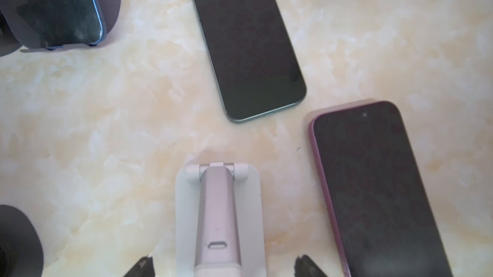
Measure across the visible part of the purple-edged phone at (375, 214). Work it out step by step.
True size ≈ 7.3 cm
Opposite edges: (331, 225), (429, 201)
Size in the image = √((429 - 331)² + (225 - 201)²) = 101 px
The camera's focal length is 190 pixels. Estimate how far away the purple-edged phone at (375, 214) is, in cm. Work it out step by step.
Depth = focal length × true size / size in the image = 190 × 7.3 / 101 = 13.7 cm
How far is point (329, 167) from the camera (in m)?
0.148
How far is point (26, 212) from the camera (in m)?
0.159
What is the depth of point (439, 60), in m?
0.170
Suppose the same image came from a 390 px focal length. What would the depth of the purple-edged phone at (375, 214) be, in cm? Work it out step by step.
Depth = focal length × true size / size in the image = 390 × 7.3 / 101 = 28.2 cm
